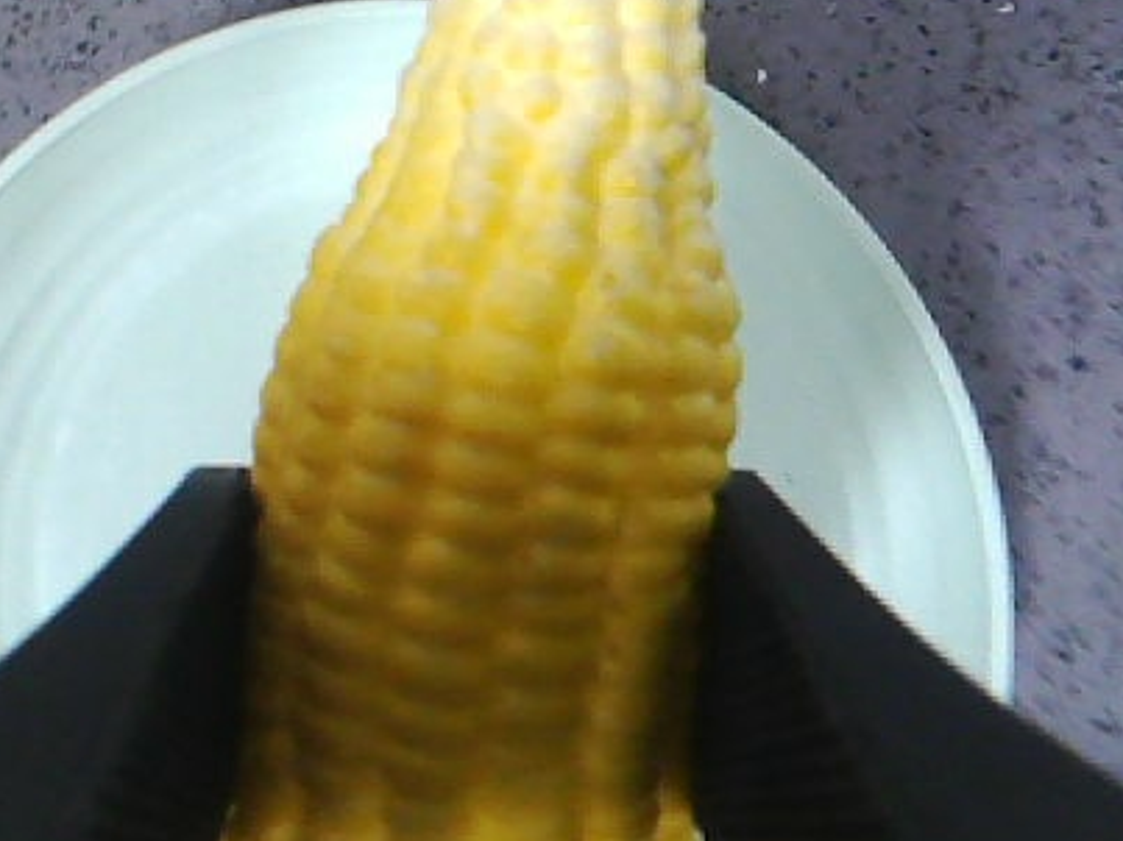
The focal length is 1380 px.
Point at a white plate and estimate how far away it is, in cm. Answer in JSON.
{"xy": [68, 355], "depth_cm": 24.8}
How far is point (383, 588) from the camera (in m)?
0.098
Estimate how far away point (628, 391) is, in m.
0.099
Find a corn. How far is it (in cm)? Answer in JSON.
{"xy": [494, 430], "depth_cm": 9.7}
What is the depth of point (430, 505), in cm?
9.7
